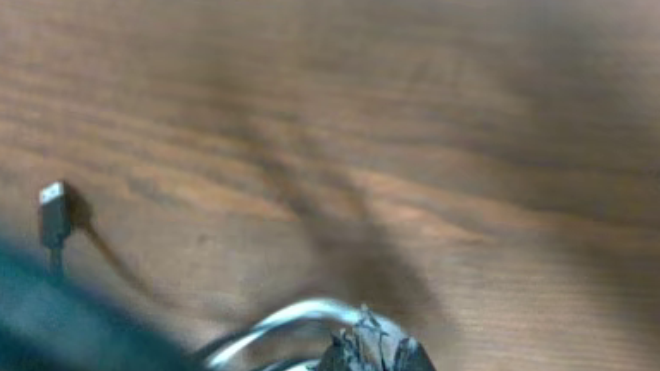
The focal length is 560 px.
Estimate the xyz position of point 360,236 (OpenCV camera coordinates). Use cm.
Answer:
(1.7, 2.8, 30.8)

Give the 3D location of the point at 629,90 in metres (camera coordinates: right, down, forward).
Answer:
(0.178, -0.057, 0.320)

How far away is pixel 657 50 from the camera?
1.068 ft

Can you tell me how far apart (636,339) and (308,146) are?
20.7 cm

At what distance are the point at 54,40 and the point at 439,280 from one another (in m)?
0.272

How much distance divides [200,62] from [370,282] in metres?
0.166

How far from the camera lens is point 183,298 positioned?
305 millimetres

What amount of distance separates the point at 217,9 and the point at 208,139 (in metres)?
0.085

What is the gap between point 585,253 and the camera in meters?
0.297

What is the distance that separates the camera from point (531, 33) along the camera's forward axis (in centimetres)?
33.4

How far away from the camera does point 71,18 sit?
35.6 centimetres

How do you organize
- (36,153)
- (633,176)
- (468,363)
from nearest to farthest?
(468,363) → (633,176) → (36,153)

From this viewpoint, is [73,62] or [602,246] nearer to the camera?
[602,246]

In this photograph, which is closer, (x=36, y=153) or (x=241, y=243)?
(x=241, y=243)

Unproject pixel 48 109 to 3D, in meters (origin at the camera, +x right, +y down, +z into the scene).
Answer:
(-0.165, -0.045, 0.341)

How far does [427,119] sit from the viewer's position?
0.323 m

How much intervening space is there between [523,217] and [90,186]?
0.245 meters

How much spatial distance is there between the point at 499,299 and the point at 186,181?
0.610 ft

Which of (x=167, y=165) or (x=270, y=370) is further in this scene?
(x=167, y=165)

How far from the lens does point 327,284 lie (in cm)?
30.2

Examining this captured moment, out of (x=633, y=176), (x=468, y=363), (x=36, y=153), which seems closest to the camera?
(x=468, y=363)

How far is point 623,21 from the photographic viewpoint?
33.2 centimetres

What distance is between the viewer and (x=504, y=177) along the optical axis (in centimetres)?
31.1
